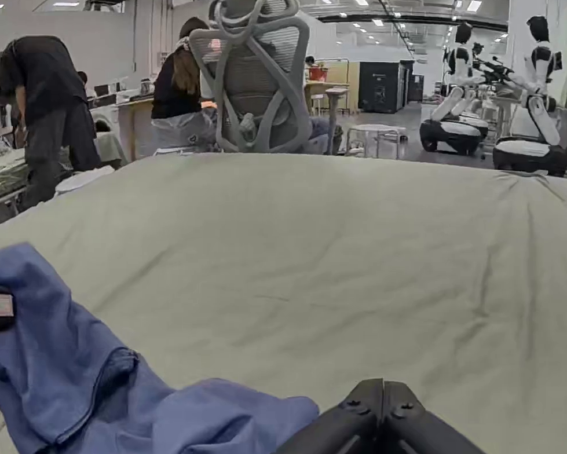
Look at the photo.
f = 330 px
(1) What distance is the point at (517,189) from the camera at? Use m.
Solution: 0.727 metres
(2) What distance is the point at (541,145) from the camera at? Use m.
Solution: 2.179 metres
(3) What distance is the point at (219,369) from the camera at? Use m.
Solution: 0.310 metres
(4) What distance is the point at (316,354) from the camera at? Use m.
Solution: 0.314 metres
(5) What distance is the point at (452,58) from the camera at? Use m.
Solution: 2.949 metres
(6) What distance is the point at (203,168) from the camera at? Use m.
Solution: 1.108 metres
